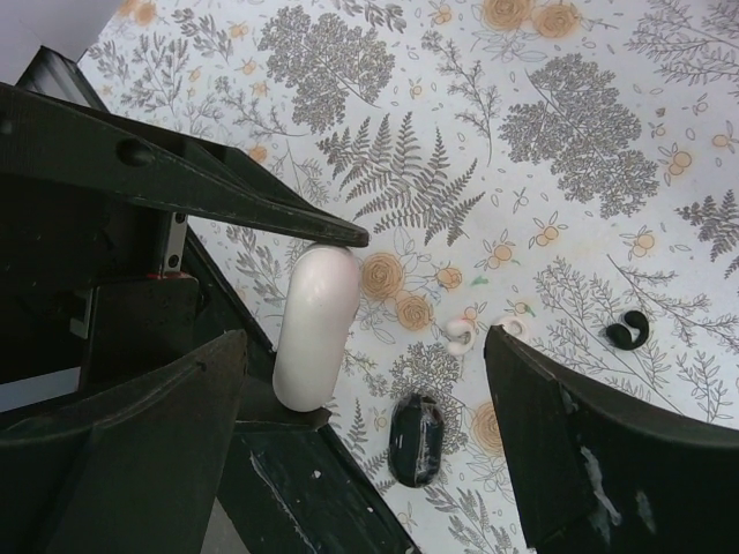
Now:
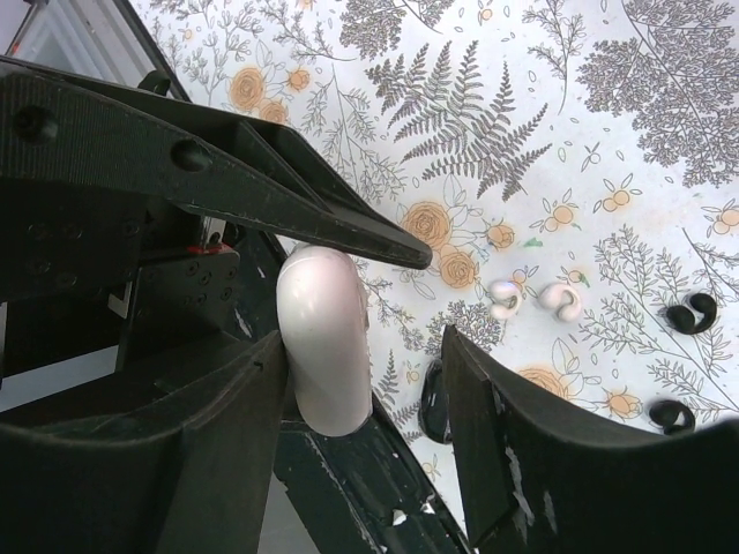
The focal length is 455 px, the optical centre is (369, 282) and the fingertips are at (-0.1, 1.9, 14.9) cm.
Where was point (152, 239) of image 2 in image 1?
[113, 265]
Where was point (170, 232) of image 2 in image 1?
[130, 260]
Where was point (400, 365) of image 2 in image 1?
[366, 412]
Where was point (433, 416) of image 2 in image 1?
[402, 458]
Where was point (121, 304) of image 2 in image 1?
[82, 325]
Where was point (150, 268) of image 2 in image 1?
[109, 287]
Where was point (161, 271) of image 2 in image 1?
[119, 291]
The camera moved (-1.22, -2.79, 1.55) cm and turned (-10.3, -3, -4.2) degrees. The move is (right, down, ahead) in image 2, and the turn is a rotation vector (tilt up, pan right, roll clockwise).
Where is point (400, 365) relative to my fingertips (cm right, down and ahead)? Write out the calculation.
Same point in image 1: (366, 412)
Lens distortion: small
With the camera's turn undone = (366, 412) rotated by (10.3, 3, 4.2) degrees = (383, 327)
Parallax in y = 327 - 365 = -38 px
Pixels from centre = 327 - 282 = 45 px
Depth = (focal length × move down - pixels from centre × move ahead) / parallax = (455 × (-2.79) - 45 × 1.55) / (-38) = (-1269.45 - 69.75) / (-38) = -1339.2 / (-38) = 35.2 cm
Right of the camera = (x - centre x) × depth / focal length = (400 - 369) × 35.2 / 455 = 2.4 cm
Down from the camera = (y - centre y) × depth / focal length = (365 - 282) × 35.2 / 455 = 6.4 cm
From the fingertips = (right, down, depth) - fingertips = (2.4, 6.4, 35.2) - (-0.1, 1.9, 14.9) = (2.5, 4.5, 20.3) cm
Between the fingers? no
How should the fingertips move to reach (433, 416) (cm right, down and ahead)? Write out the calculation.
Same point in image 1: (402, 458)
Lens distortion: small
With the camera's turn undone = (402, 458) rotated by (10.3, 3, 4.2) degrees = (414, 372)
Parallax in y = 372 - 416 = -44 px
Pixels from centre = 372 - 282 = 90 px
Depth = (focal length × move down - pixels from centre × move ahead) / parallax = (455 × (-2.79) - 90 × 1.55) / (-44) = (-1269.45 - 139.5) / (-44) = -1408.95 / (-44) = 32.0 cm
Right of the camera = (x - centre x) × depth / focal length = (433 - 369) × 32.0 / 455 = 4.5 cm
Down from the camera = (y - centre y) × depth / focal length = (416 - 282) × 32.0 / 455 = 9.4 cm
From the fingertips = (right, down, depth) - fingertips = (4.5, 9.4, 32.0) - (-0.1, 1.9, 14.9) = (4.6, 7.5, 17.1) cm
Between the fingers? no
